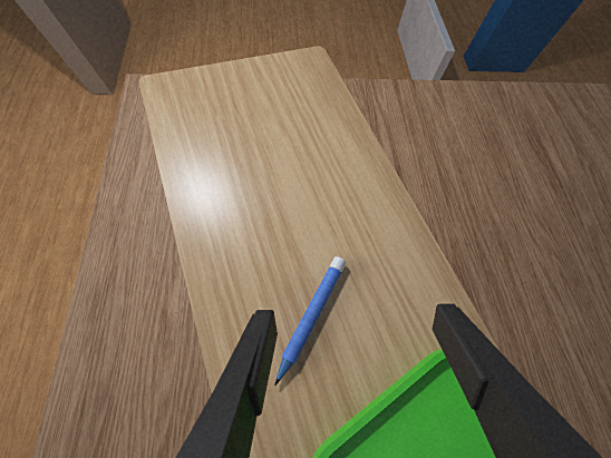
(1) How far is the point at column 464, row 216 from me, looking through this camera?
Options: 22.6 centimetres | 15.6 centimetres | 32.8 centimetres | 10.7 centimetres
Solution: 32.8 centimetres
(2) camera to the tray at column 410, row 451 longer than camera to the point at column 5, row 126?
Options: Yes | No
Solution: No
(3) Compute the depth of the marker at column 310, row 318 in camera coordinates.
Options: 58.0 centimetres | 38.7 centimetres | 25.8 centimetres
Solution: 25.8 centimetres
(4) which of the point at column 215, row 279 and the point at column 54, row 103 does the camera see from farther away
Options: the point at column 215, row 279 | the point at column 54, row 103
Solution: the point at column 54, row 103
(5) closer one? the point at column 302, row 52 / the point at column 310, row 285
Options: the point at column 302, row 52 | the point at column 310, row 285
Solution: the point at column 310, row 285
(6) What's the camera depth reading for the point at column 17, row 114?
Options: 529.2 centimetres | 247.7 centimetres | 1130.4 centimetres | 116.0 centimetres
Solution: 116.0 centimetres
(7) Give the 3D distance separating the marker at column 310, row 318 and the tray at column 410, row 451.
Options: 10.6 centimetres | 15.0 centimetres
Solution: 15.0 centimetres
